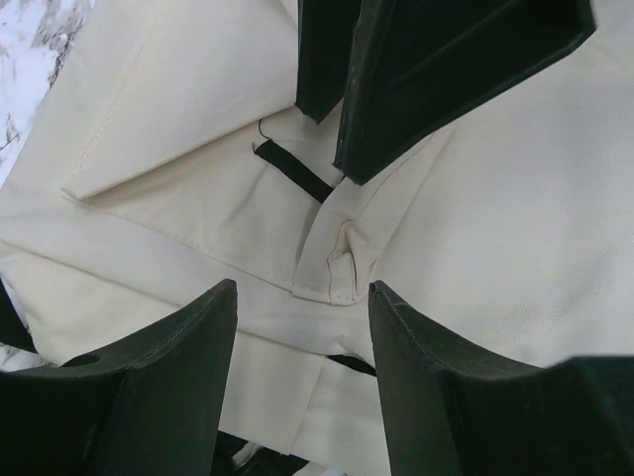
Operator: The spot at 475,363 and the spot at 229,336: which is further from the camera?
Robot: the spot at 229,336
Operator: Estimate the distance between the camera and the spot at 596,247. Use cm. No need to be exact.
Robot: 20 cm
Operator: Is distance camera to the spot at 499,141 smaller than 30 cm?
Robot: yes
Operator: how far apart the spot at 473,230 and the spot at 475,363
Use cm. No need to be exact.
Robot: 15 cm
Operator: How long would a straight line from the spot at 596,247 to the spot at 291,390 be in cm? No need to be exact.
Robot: 18 cm
